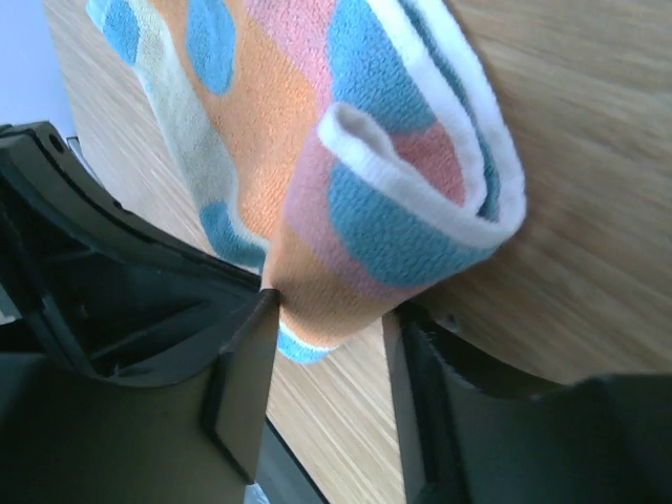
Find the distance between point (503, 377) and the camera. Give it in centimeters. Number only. 7.6
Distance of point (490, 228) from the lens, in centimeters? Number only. 9.2
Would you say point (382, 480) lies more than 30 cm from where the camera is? nope
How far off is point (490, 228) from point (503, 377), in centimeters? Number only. 3.3
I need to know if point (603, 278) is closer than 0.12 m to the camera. yep
